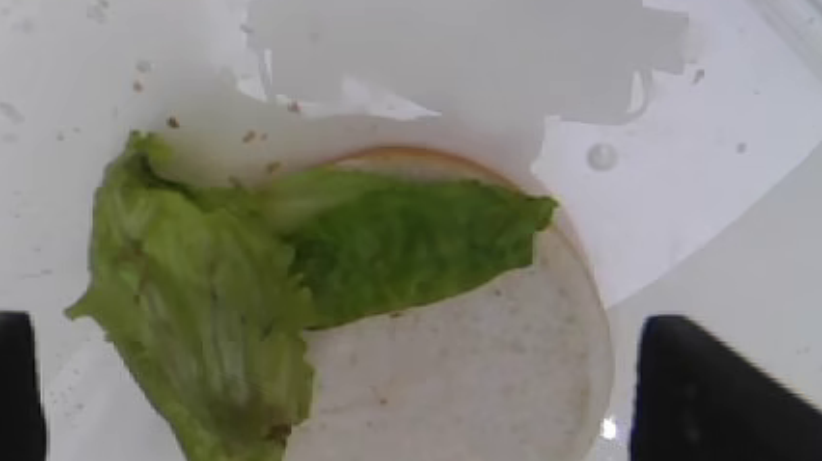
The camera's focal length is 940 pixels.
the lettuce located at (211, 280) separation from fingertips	6 cm
